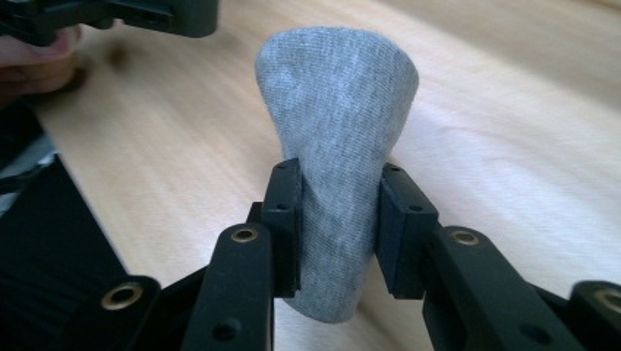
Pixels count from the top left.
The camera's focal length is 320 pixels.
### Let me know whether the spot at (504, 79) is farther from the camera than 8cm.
yes

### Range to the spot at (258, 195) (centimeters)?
14.3

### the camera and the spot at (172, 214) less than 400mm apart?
yes

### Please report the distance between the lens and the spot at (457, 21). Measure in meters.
0.150

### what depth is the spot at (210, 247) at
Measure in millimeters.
139

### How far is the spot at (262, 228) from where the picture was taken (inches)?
2.8

